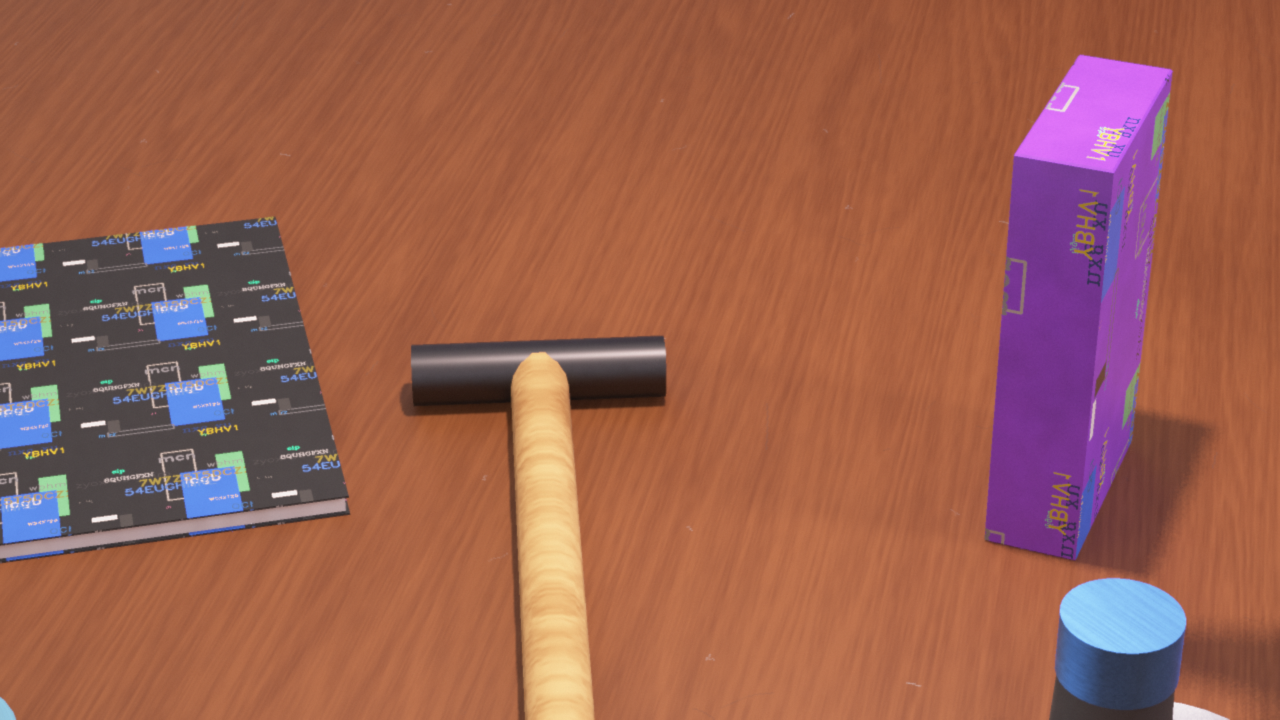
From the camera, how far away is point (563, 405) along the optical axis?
110.9cm

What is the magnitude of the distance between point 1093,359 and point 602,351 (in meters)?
0.235

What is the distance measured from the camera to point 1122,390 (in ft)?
3.515

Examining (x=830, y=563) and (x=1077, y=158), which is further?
(x=830, y=563)

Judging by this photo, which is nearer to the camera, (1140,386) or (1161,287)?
(1140,386)

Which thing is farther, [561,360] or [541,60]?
[541,60]

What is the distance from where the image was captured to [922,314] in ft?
3.983

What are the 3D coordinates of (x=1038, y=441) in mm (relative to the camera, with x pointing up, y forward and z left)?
(-32, 1026, -155)

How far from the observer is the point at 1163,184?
132.3cm

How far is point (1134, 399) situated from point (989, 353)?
9.6cm

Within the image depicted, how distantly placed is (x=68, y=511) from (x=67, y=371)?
11.0cm

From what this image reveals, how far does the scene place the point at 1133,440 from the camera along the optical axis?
1.122 metres

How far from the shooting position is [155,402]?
3.721 ft

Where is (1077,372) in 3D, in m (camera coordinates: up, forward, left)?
(-0.005, 1.003, -0.167)

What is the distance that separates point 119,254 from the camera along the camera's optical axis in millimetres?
1247

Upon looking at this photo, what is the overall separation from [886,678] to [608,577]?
0.404 ft

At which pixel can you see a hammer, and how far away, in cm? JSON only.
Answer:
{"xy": [545, 480], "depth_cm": 105.3}

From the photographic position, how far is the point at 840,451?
111.6 centimetres
